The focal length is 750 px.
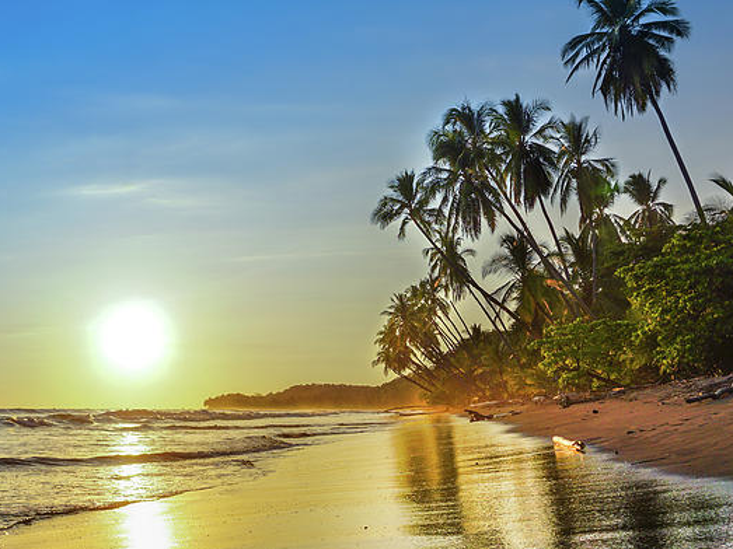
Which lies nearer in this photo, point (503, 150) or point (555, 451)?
point (555, 451)

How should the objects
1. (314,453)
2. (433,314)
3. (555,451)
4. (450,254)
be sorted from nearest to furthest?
(555,451) → (314,453) → (450,254) → (433,314)

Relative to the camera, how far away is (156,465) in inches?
548

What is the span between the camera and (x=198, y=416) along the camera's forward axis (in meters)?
56.6

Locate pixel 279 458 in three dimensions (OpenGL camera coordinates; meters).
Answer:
(-1.78, -3.78, -15.30)

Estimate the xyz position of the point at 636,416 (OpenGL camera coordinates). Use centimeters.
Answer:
(486, -256, -1345)

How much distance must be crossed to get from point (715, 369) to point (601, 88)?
15012mm

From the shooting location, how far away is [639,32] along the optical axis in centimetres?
2988

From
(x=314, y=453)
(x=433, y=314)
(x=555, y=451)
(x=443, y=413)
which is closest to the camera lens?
(x=555, y=451)

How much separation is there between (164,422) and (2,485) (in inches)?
1221

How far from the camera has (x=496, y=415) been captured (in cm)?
3191

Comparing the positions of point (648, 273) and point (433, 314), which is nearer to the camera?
point (648, 273)

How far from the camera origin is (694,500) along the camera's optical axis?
5.38 m

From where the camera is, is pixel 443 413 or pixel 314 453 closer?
pixel 314 453

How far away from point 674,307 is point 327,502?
13.9 meters

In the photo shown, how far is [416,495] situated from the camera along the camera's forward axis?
24.4 feet

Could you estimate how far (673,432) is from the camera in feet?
33.5

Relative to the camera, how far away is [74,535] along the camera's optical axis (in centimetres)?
638

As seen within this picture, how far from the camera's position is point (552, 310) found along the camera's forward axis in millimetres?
43363

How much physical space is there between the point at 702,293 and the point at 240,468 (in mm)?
12063

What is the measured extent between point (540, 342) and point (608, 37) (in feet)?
41.1

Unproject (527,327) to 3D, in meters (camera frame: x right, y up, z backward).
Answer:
(11.17, -3.66, -52.01)

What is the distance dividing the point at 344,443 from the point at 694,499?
15895mm
